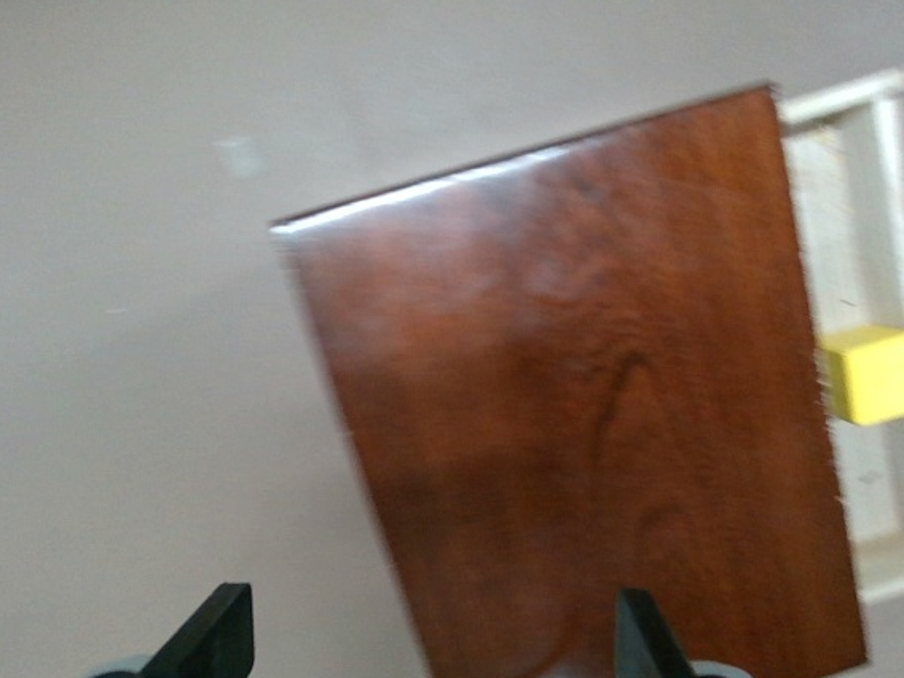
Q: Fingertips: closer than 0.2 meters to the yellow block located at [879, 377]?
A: nope
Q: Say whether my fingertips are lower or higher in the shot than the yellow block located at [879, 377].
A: lower
